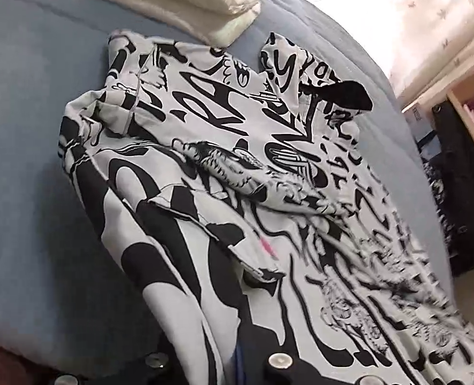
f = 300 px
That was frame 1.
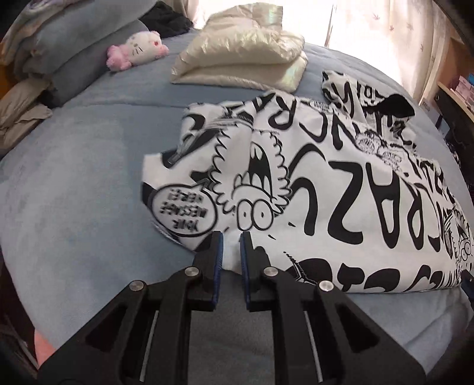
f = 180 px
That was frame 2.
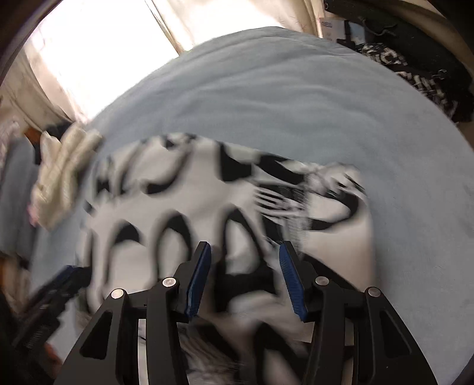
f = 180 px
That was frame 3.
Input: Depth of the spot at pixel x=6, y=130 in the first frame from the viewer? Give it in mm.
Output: It's 240 millimeters away.
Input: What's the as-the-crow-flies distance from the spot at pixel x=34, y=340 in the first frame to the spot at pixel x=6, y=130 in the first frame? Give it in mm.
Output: Looks like 210 millimeters.
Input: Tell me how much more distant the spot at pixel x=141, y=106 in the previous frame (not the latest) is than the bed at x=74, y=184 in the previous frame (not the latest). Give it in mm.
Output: It's 136 millimeters farther away.
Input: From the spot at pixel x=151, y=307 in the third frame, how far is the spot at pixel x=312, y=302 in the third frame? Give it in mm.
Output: Roughly 69 millimeters.
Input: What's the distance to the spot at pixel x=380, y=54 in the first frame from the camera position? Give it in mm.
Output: The camera is 1552 millimeters from the spot at pixel x=380, y=54 in the first frame.
